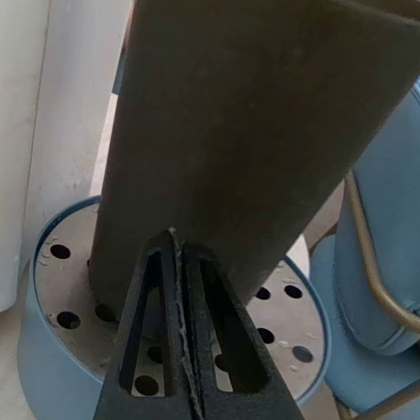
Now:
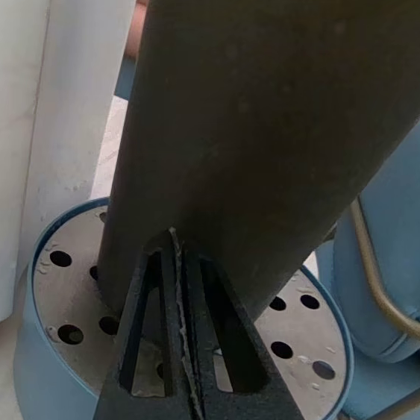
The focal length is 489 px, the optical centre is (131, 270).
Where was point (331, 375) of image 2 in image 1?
[309, 358]
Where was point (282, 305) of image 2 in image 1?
[266, 295]
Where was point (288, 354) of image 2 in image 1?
[269, 340]
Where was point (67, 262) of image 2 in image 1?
[66, 254]
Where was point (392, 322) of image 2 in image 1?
[390, 315]
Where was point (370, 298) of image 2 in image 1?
[369, 291]
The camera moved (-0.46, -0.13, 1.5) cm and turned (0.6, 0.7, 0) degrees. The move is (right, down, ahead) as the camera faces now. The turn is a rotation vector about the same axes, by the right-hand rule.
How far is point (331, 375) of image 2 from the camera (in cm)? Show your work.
Same point in image 1: (309, 358)
Lens distortion: small
Without the rotation = (309, 358) rotated by (-0.6, -0.7, 0) degrees = (303, 363)
Disparity in x = 303 − 331 = -28 px
Pixels from centre = 303 − 131 = 172 px
Depth = (focal length × move right − pixels from centre × move ahead) ÷ disparity = (489 × (-0.46) − 172 × 1.5) ÷ (-28) = (-224.94 − 258) ÷ (-28) = -482.94 ÷ (-28) = 17.2 cm
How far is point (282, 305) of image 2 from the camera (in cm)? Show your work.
Same point in image 1: (266, 295)
Lens distortion: small
Without the rotation = (266, 295) rotated by (-0.6, -0.7, 0) degrees = (260, 300)
Disparity in x = 260 − 282 = -22 px
Pixels from centre = 260 − 131 = 129 px
Depth = (focal length × move right − pixels from centre × move ahead) ÷ disparity = (489 × (-0.46) − 129 × 1.5) ÷ (-22) = (-224.94 − 193.5) ÷ (-22) = -418.44 ÷ (-22) = 19.0 cm
